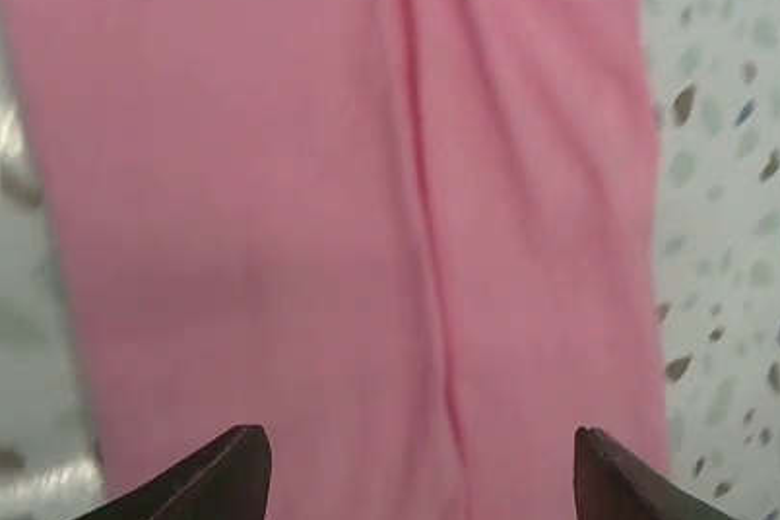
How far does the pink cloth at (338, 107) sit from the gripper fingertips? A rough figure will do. The distance separating the pink cloth at (338, 107) from the fingertips is 13 centimetres.
